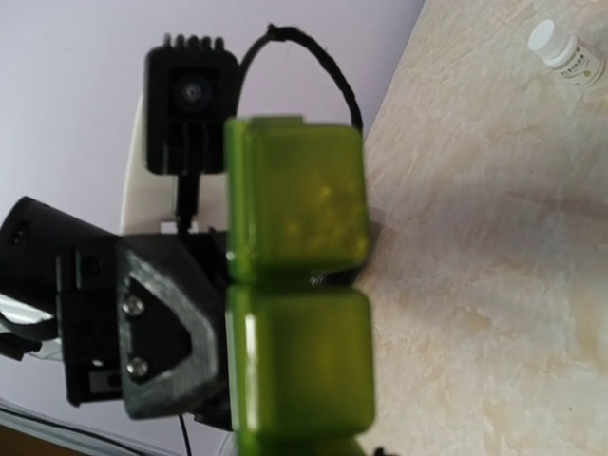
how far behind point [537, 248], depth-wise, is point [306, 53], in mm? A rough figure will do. 461 millimetres
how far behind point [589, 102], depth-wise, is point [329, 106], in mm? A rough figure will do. 481 millimetres
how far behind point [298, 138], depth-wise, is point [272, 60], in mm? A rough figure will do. 713 millimetres
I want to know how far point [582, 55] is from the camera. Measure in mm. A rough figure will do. 333 millimetres
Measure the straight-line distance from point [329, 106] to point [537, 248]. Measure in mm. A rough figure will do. 546 millimetres
